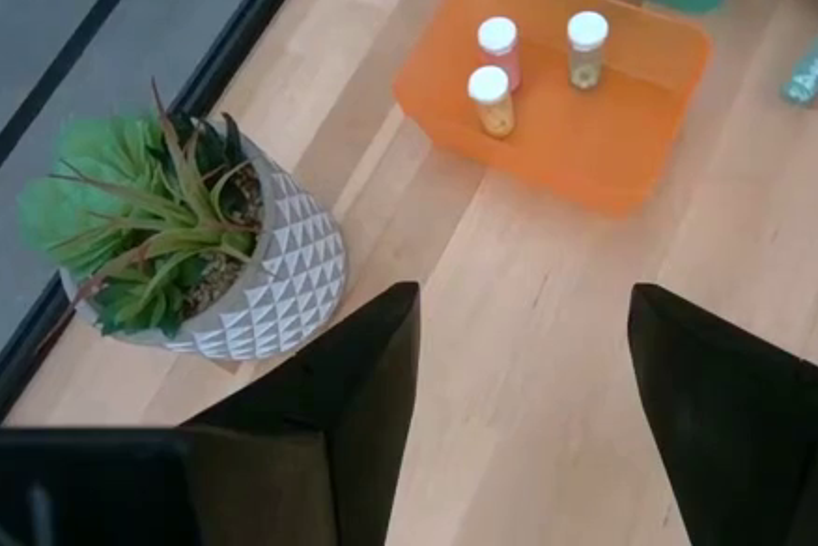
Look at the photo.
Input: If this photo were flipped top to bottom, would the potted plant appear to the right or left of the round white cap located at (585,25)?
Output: left
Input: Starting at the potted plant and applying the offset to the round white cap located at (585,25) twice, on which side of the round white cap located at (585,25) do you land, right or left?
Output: right
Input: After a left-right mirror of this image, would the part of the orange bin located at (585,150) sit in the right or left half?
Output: left
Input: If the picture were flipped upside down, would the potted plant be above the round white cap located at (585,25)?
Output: yes
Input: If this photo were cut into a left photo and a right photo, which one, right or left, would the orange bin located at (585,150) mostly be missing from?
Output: left
